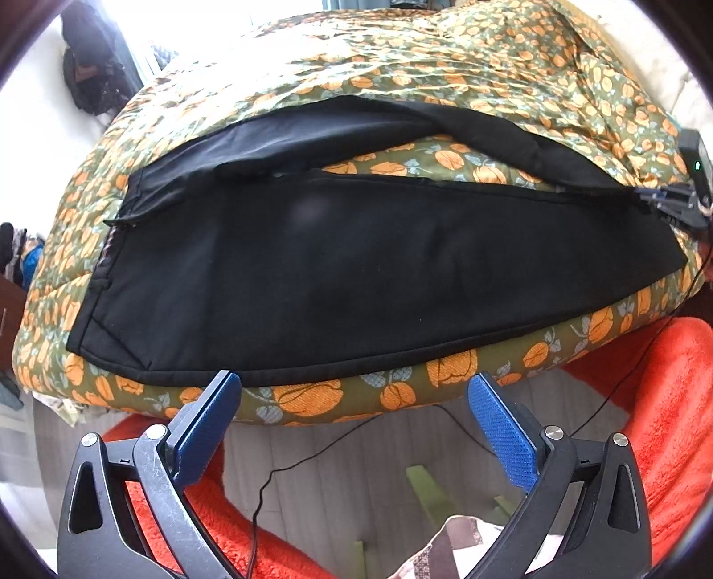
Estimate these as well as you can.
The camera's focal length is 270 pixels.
depth reading for the olive quilt at (x=445, y=67): 47.5 cm
the surface at (x=366, y=444) distance to camera: 60.9 cm
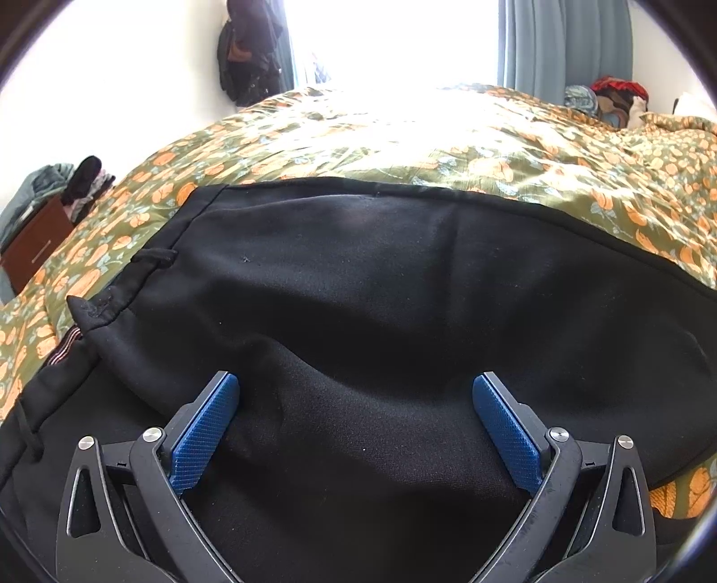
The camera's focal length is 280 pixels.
depth reading for the surface at (x=291, y=513): 7.3 cm
the surface at (x=226, y=102) distance to camera: 173.0 cm
